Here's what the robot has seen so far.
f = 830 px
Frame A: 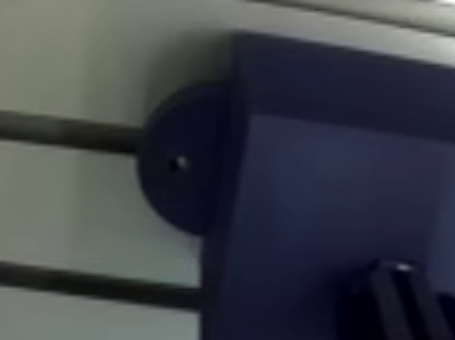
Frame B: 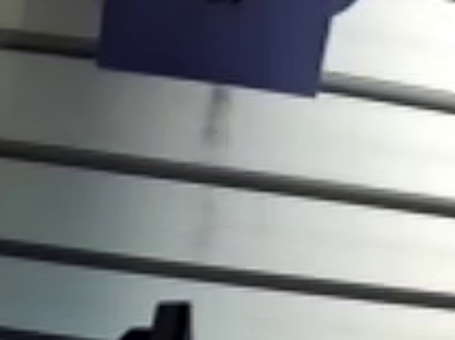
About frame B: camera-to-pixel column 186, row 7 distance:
26.6 centimetres
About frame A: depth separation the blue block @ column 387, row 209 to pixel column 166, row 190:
6.1 centimetres
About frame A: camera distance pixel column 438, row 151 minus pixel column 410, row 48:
-6.3 centimetres
